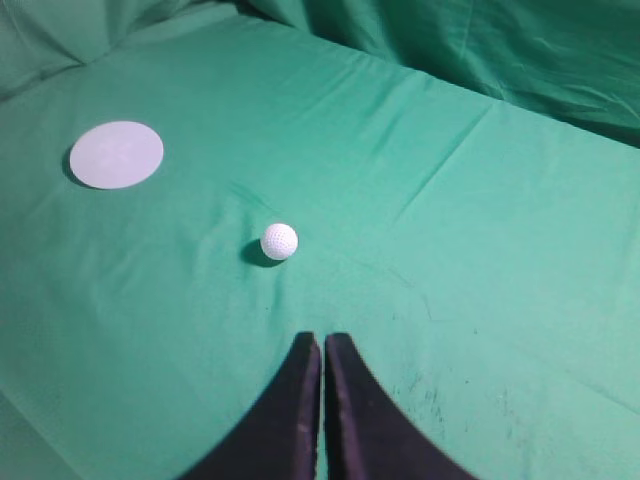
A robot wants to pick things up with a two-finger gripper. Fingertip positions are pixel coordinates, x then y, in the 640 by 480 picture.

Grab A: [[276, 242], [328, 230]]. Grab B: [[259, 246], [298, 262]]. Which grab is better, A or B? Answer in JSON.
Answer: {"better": "B", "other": "finger_hits_object"}

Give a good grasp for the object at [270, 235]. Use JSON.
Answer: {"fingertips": [[253, 255], [307, 245]]}

